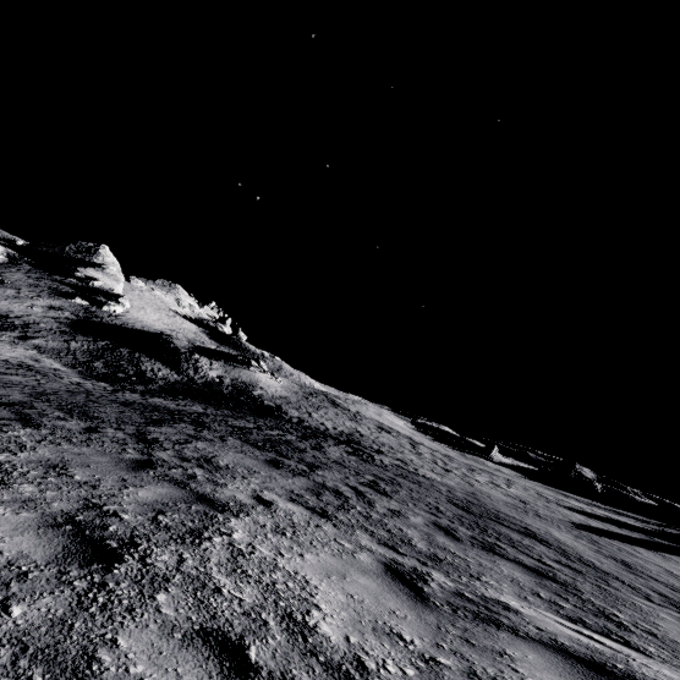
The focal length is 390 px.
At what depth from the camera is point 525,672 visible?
2817mm

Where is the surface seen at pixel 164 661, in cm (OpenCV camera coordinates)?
(-82, 150, 175)

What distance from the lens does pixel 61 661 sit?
5.17 ft

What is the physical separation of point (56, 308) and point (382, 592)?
171 ft

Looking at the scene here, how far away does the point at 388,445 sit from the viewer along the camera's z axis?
27.1 metres

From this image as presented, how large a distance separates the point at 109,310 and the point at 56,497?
57.9 m

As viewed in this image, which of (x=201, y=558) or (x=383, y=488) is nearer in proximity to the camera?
(x=201, y=558)

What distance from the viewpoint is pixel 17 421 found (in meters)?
6.35

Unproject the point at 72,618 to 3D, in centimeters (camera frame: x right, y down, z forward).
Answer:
(-135, 140, 187)

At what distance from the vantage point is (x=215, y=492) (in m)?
5.45

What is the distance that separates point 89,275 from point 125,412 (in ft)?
214

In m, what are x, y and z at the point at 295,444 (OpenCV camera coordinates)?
(-1.74, 4.04, 14.76)

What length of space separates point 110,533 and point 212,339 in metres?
76.4

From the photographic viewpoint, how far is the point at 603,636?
4759mm

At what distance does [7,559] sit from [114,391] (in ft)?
56.8

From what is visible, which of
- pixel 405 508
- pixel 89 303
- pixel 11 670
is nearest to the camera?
pixel 11 670

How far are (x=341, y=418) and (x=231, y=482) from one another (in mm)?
30775

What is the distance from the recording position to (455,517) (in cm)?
973

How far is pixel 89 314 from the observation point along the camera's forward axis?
47.2m

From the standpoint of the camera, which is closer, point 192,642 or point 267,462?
point 192,642

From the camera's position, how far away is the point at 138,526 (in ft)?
11.0

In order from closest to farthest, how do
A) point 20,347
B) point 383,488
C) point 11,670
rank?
1. point 11,670
2. point 383,488
3. point 20,347

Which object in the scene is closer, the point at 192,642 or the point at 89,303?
the point at 192,642
